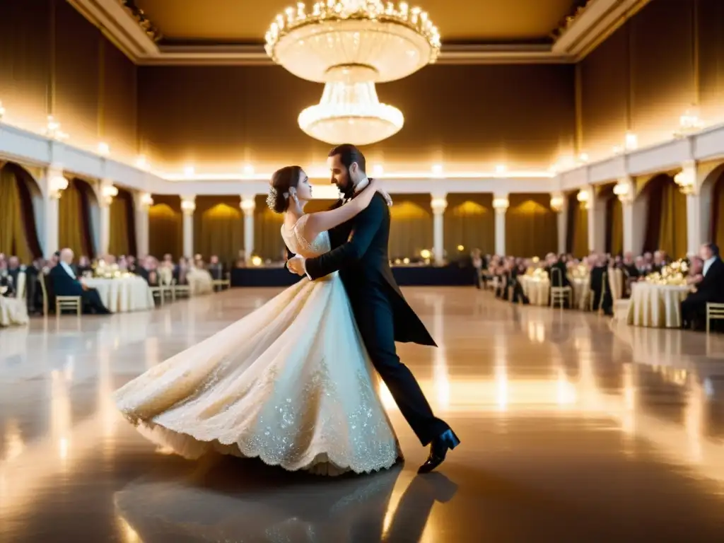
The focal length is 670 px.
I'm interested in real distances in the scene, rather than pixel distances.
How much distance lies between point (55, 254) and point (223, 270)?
8154 millimetres

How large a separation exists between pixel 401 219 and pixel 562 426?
64.0 feet

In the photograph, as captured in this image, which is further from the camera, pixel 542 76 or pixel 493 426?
pixel 542 76

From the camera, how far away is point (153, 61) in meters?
21.4

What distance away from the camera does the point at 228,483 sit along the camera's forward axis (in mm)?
2883

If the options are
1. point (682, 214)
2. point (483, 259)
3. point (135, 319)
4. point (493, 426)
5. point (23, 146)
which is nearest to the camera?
point (493, 426)

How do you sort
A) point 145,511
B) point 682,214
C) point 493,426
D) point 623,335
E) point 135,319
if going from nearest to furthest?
1. point 145,511
2. point 493,426
3. point 623,335
4. point 135,319
5. point 682,214

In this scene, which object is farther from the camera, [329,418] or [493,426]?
[493,426]

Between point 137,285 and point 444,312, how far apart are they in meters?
5.78

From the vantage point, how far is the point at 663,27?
1526cm

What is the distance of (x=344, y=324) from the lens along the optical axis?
300cm

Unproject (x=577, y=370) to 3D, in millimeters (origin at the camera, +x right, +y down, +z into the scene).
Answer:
(1845, 849, 5703)

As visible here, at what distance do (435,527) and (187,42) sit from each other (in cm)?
2080

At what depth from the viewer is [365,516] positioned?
248 centimetres

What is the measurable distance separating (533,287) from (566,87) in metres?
10.4

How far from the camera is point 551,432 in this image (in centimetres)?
374

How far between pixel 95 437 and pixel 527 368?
3639 millimetres

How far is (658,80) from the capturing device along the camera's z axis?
51.1 ft

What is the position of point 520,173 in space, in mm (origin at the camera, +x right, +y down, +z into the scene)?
(5130, -3179, 21672)

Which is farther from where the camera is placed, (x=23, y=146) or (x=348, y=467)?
(x=23, y=146)

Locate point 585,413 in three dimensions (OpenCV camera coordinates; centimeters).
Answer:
(139, 89, 416)

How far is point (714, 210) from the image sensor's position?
44.6ft

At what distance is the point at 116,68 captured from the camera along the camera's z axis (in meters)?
19.5
